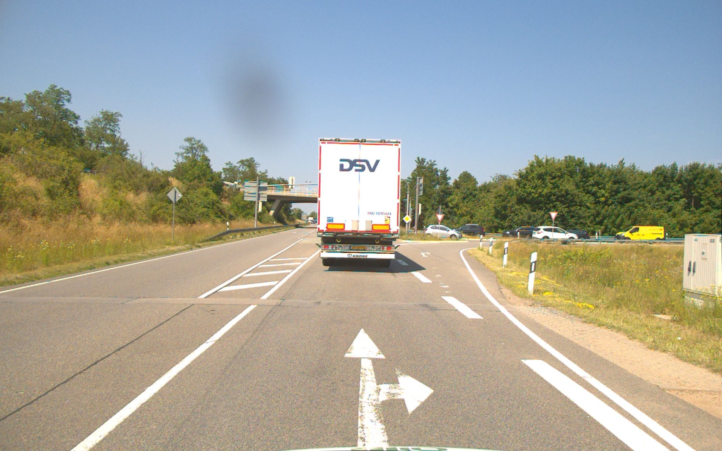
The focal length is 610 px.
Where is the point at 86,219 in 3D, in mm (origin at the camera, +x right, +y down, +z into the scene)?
(-14859, -110, 32213)

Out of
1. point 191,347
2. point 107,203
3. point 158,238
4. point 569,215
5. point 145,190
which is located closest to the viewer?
point 191,347

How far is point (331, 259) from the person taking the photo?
21.2 m

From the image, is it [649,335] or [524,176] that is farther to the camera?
[524,176]

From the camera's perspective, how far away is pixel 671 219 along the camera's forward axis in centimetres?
7653

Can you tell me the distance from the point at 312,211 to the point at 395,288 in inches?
195

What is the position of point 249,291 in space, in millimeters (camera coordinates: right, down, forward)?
(-2512, 1426, 12994)

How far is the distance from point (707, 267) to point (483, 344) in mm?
6012

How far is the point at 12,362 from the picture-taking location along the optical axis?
6.26 meters

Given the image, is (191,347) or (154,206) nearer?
(191,347)

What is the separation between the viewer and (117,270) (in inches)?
706

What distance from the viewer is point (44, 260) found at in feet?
64.7

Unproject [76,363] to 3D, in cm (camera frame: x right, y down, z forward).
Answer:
(-306, 143, 641)

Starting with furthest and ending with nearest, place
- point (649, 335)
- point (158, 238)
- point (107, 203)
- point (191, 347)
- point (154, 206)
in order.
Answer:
point (154, 206)
point (107, 203)
point (158, 238)
point (649, 335)
point (191, 347)

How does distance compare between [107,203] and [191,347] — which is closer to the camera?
[191,347]

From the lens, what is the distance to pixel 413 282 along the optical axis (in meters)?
15.9

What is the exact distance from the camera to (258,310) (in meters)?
10.2

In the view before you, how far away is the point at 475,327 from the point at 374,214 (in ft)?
32.5

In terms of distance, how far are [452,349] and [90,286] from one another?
9.46 meters

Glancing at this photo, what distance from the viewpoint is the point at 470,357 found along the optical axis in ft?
23.3

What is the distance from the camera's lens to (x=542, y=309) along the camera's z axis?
11.3 metres

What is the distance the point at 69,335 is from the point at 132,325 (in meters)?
0.87

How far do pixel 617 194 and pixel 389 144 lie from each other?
65.8 m
